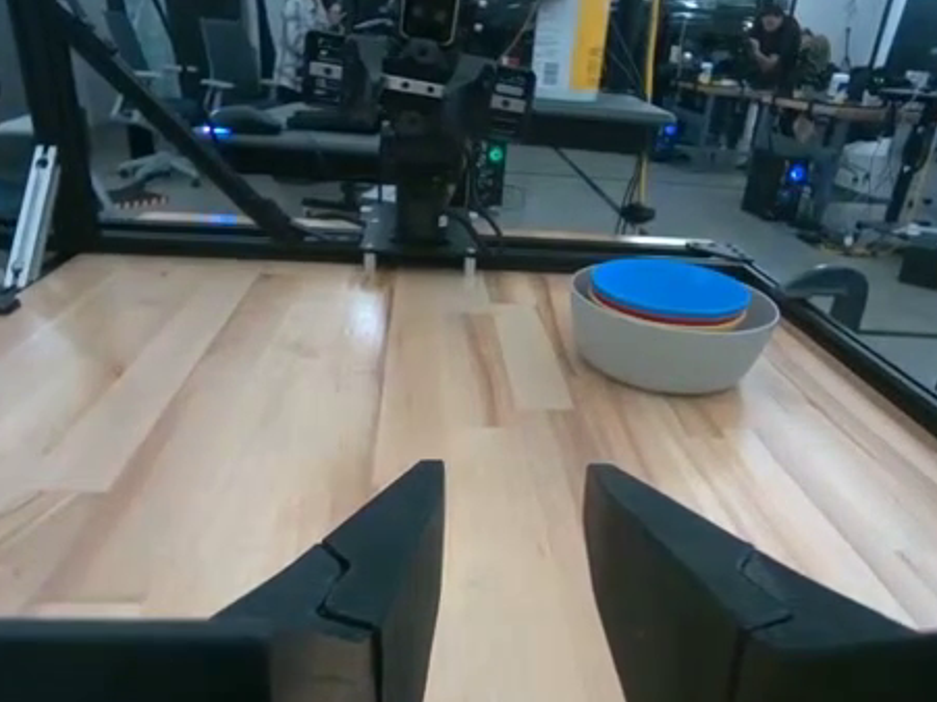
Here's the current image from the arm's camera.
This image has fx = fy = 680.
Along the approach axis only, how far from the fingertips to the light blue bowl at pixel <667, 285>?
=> approximately 415 mm
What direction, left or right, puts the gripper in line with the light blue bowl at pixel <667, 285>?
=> right
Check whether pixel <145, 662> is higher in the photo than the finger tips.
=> no
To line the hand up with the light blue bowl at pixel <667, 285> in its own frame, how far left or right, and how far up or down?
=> right: 146 mm, down: 64 mm
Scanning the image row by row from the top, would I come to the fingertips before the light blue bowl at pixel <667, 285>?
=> no
